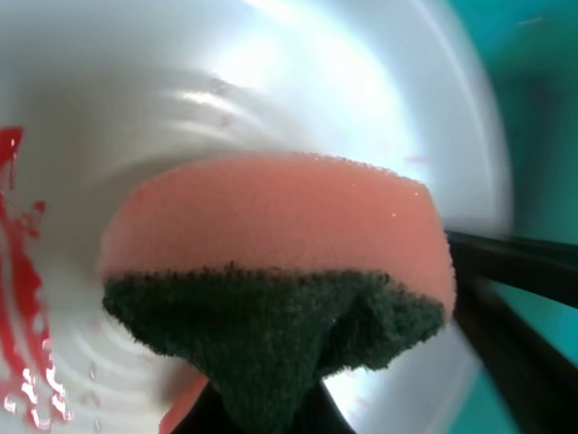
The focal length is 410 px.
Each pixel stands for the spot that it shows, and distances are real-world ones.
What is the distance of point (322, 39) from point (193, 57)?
0.035 m

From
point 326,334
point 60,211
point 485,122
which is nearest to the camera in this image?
point 326,334

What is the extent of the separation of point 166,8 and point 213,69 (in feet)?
0.054

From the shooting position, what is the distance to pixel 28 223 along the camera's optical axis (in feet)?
0.290

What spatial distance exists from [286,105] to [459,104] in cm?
5.7

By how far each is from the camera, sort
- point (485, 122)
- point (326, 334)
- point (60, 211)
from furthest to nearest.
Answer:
1. point (485, 122)
2. point (60, 211)
3. point (326, 334)

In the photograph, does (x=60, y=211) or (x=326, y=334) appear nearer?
(x=326, y=334)

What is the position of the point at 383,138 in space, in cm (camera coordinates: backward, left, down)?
(-12.0, -2.7, -2.3)

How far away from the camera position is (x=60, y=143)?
0.087 meters

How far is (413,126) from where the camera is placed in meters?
0.123

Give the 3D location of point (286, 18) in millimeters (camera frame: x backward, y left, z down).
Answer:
(-101, 1, -49)

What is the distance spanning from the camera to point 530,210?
0.493ft

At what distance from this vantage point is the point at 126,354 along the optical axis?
0.348 ft

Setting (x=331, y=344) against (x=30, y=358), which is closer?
(x=331, y=344)

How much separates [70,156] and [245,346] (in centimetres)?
6.0

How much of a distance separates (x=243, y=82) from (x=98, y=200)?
45 mm

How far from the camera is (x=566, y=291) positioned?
0.105 meters

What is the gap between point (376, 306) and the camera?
0.064m

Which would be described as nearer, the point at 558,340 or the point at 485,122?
the point at 485,122

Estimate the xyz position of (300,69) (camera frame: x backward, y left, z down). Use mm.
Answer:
(-105, -3, -38)

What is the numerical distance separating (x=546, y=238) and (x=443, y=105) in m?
0.072

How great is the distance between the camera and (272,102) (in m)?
0.104

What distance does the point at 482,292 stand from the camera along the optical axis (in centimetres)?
12.5
